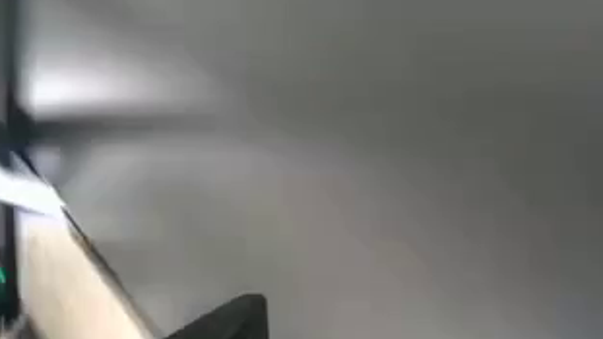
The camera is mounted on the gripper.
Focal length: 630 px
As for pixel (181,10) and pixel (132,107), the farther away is pixel (132,107).
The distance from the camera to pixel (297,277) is 378 mm.
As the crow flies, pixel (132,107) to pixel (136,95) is 13 mm.
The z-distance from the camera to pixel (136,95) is 491 mm.
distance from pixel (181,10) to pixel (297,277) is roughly 186 mm
